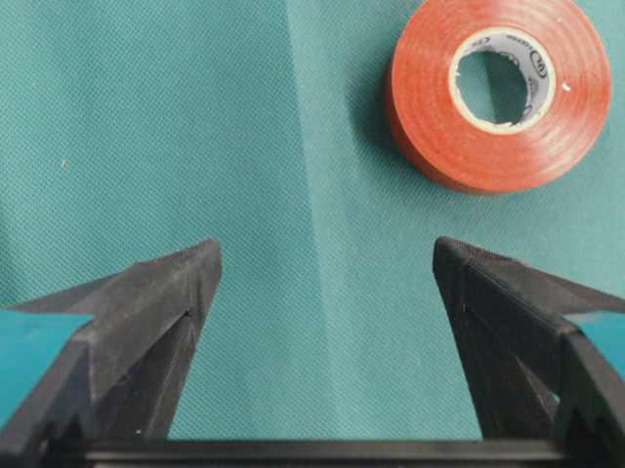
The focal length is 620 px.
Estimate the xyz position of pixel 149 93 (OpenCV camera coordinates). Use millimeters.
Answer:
(-55, -49, 223)

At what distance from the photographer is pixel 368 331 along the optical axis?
0.221 meters

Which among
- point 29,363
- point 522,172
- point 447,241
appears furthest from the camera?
point 522,172

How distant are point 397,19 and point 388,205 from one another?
69 mm

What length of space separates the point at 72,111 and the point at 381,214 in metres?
0.116

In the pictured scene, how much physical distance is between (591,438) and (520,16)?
162mm

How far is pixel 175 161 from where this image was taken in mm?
222

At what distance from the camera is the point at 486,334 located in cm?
13.7

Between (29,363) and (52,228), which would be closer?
(29,363)

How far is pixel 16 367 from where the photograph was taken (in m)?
0.091

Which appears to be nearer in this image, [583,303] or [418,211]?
[583,303]

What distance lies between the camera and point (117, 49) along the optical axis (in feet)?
0.732

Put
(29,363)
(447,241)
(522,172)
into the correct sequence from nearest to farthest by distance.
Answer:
(29,363)
(447,241)
(522,172)

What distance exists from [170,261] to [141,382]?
0.090 feet

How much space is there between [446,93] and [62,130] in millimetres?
135

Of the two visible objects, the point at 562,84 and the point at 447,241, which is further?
the point at 562,84

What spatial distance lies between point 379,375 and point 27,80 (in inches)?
6.44

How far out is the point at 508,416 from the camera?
0.405 ft

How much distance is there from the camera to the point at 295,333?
0.722 feet

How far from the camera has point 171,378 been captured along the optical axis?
0.461ft

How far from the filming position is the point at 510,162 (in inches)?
8.08

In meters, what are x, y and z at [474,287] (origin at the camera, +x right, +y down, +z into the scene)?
(0.036, 0.012, 0.131)

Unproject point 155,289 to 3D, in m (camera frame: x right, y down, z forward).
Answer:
(-0.029, 0.012, 0.125)
